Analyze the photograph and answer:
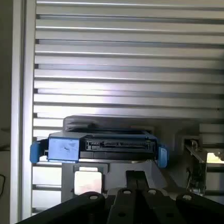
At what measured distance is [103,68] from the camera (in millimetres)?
331

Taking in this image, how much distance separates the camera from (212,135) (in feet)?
1.047

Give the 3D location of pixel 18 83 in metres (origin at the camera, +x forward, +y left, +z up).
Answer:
(0.338, 0.153, 0.046)

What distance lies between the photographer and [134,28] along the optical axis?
327 millimetres

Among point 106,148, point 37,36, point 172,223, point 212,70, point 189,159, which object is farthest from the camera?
point 37,36

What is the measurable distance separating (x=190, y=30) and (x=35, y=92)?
0.269m

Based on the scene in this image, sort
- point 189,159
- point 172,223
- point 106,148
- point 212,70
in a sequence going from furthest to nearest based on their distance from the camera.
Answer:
point 212,70 > point 189,159 > point 106,148 > point 172,223

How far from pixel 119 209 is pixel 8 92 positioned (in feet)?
4.150

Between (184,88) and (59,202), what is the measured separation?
276 millimetres

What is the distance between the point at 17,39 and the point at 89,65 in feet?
0.416

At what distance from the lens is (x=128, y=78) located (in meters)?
0.328

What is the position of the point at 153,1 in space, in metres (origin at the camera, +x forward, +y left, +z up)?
(0.324, -0.066, 0.176)

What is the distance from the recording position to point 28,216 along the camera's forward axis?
1.116 ft

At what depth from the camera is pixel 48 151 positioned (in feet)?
0.572

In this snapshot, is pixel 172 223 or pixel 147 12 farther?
pixel 147 12

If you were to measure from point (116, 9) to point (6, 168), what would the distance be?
1.217 meters

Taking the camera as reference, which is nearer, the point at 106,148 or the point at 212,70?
the point at 106,148

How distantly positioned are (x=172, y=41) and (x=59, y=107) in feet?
0.689

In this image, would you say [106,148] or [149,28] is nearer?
[106,148]

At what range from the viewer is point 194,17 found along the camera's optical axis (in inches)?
12.56

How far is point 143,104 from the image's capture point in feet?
1.073

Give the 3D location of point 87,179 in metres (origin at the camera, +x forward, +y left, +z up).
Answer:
(0.313, 0.038, -0.103)

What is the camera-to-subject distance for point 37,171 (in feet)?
1.116
